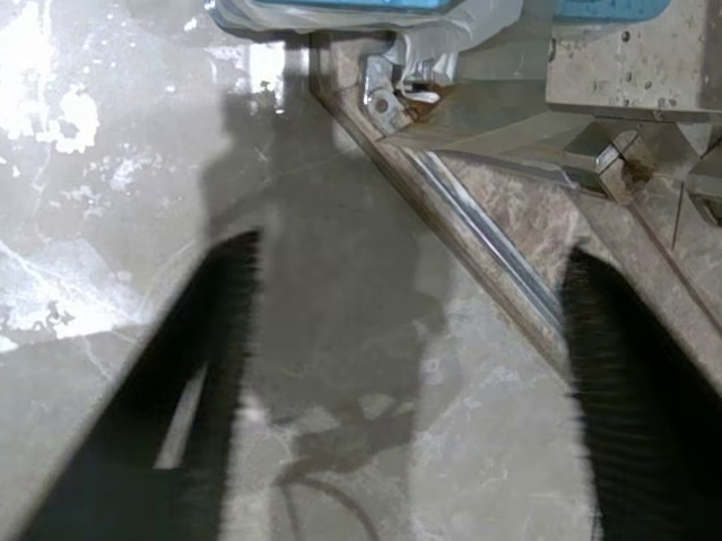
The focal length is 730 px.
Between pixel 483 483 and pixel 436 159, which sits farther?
pixel 483 483

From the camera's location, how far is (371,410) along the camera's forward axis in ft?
1.826

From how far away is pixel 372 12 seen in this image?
0.322 meters

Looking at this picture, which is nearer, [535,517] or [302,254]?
[302,254]

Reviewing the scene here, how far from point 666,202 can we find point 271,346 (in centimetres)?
31.1

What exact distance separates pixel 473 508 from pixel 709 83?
18.53 inches

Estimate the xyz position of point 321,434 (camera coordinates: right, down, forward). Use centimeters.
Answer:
(-3.0, 12.5, 54.9)

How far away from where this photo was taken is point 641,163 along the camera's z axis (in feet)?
0.823

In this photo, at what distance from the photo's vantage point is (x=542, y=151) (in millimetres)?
289

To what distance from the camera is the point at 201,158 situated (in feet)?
1.556

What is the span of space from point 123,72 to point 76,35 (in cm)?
3.4

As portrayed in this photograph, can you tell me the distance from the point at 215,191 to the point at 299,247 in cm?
7.1

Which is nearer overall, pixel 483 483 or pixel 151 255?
pixel 151 255

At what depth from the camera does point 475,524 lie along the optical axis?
61.0 centimetres

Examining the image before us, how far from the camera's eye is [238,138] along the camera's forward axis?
478mm

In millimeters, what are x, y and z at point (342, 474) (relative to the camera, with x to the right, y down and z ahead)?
(-14, 160, 562)

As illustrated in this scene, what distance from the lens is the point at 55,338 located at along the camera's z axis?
1.563 feet

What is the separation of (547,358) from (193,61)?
0.347m

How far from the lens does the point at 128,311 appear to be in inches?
19.11

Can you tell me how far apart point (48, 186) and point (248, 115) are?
134 millimetres

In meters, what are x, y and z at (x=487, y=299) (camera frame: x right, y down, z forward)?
(0.098, 0.023, 0.563)
